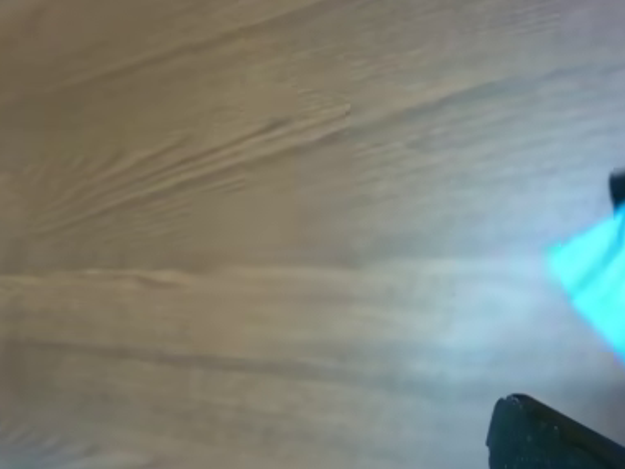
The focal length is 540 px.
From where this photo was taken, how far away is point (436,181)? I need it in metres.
0.377 metres
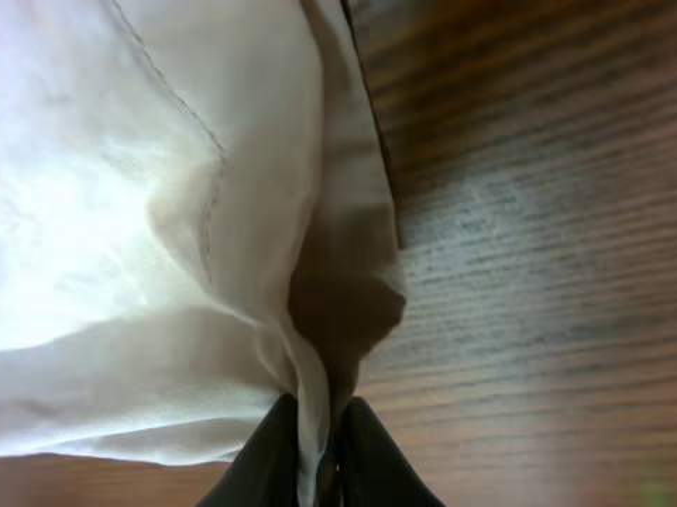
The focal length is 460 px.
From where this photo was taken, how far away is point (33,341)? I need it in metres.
0.144 metres
